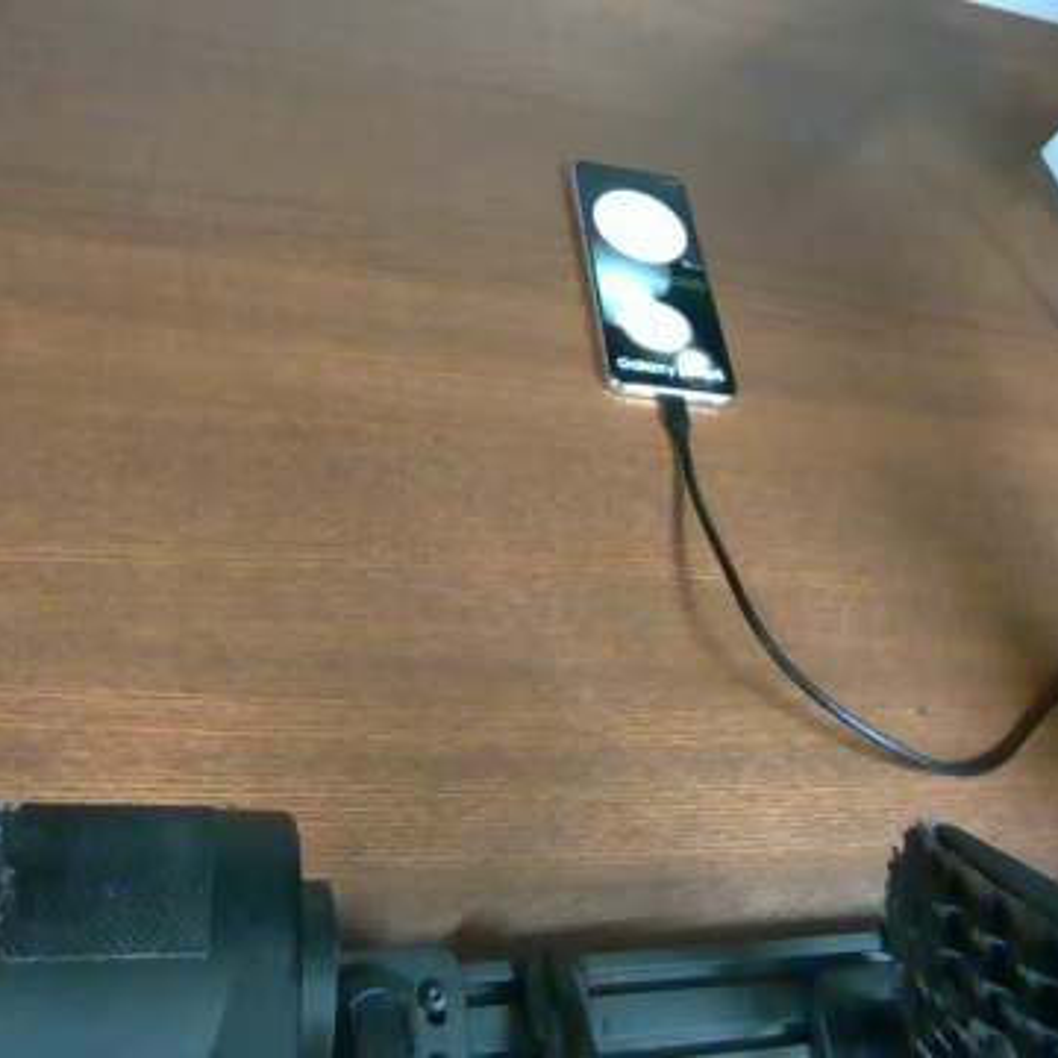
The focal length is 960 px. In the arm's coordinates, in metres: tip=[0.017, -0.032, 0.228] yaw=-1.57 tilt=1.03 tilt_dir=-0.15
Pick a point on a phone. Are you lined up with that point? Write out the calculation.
Phone: at (659, 327)
Where the gripper would land if it went straight down: (256, 1037)
Gap right in the image ≈ 0.165 m
Gap up in the image ≈ 0.334 m
Image right, in the arm's axes = (cos(yaw), sin(yaw)) = (cos(-1.57), sin(-1.57)) = (0.001, -1.000)
Image up, in the arm's axes = (-sin(yaw), cos(yaw)) = (1.000, 0.001)
Move = gap right × image right + gap up × image up = 0.165 × (0.001, -1.000) + 0.334 × (1.000, 0.001) = (0.334, -0.165) m
New position = tip + move = (0.017, -0.032) + (0.334, -0.165) = (0.351, -0.197) m
Length of the move = √(0.334² + (-0.165)²) = 0.373 m
Lined up (within 0.02 m)? 0.373 ≥ 0.02, so no
